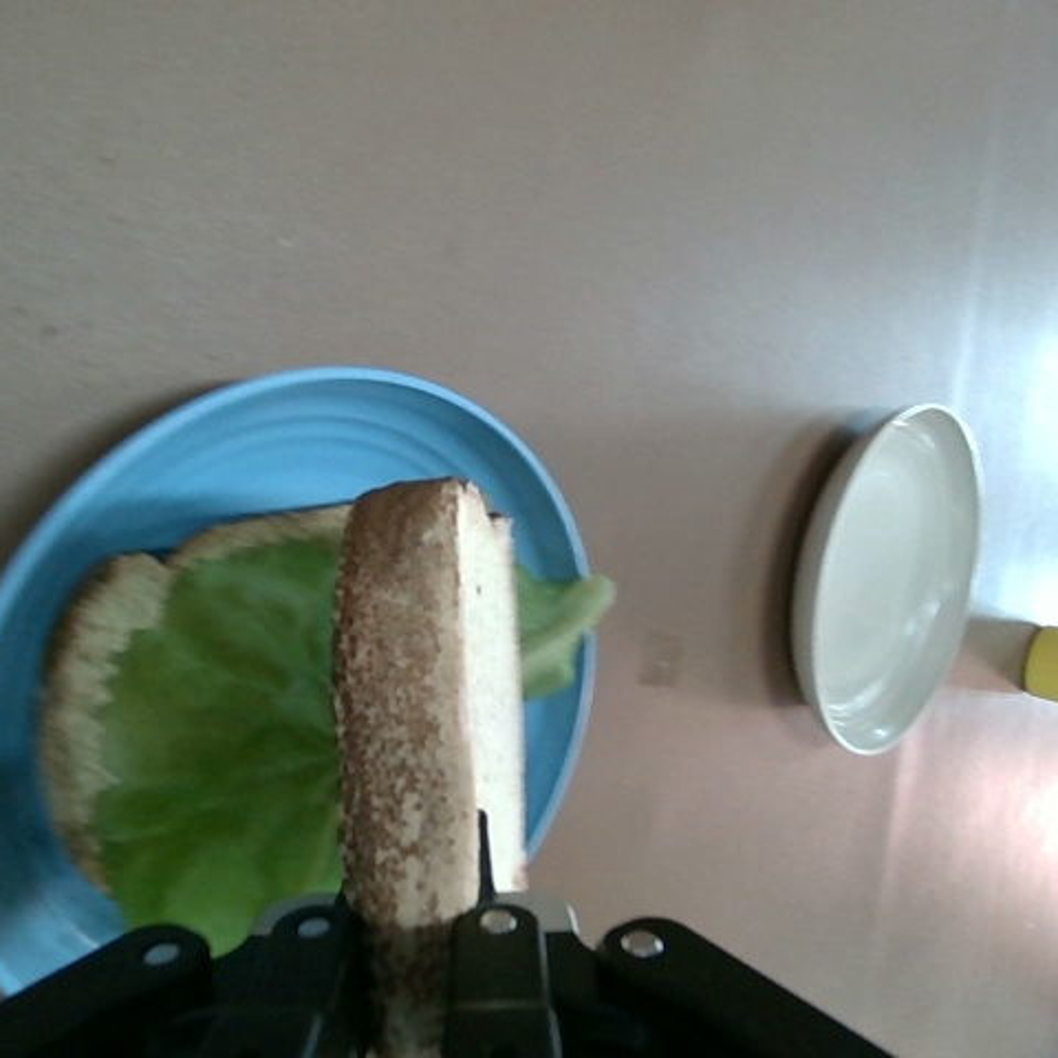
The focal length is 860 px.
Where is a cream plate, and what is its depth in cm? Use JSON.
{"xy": [889, 578], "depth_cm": 51.0}
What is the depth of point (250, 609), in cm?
20.6
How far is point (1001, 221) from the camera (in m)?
0.550
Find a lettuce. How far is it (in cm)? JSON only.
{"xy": [223, 739], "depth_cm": 20.1}
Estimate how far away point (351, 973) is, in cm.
11.1
